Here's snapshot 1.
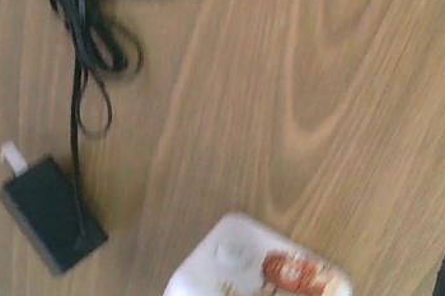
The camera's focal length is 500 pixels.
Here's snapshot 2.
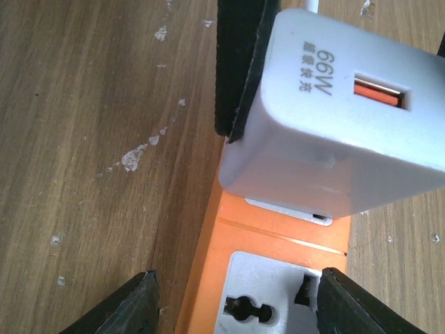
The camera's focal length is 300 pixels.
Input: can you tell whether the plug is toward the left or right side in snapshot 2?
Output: right
